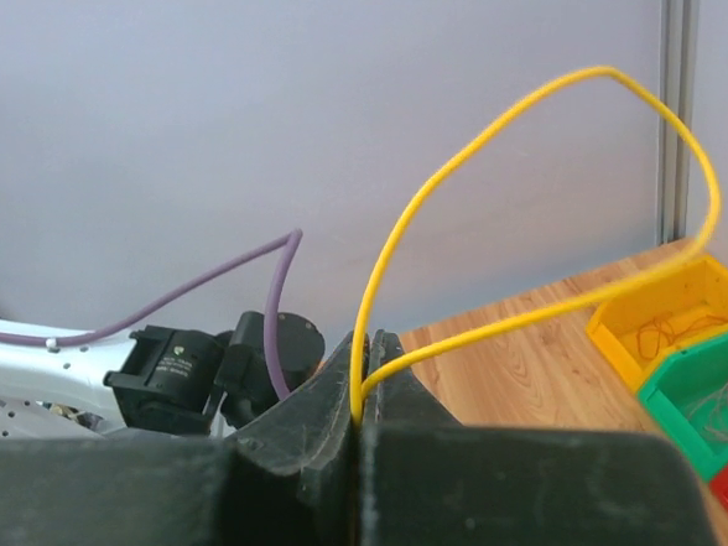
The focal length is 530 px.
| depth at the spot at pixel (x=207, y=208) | 29 in. |
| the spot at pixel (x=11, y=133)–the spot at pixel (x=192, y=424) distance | 19 in. |
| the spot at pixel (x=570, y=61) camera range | 27 in. |
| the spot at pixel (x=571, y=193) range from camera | 31 in. |
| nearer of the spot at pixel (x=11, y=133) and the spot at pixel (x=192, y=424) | The spot at pixel (x=192, y=424). |
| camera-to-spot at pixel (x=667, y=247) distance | 32 in. |
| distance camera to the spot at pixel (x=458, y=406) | 28 in. |
